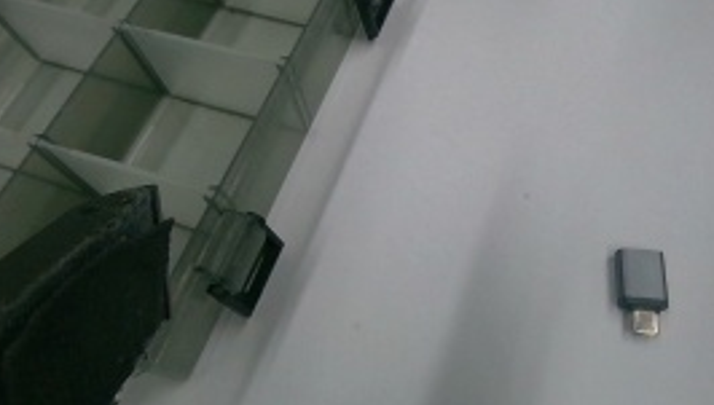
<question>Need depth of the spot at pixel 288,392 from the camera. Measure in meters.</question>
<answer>0.186 m.</answer>
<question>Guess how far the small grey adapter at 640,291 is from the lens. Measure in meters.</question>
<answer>0.176 m.</answer>
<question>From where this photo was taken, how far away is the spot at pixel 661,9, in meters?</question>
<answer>0.227 m.</answer>
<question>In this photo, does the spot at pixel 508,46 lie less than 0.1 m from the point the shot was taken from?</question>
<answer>No.</answer>
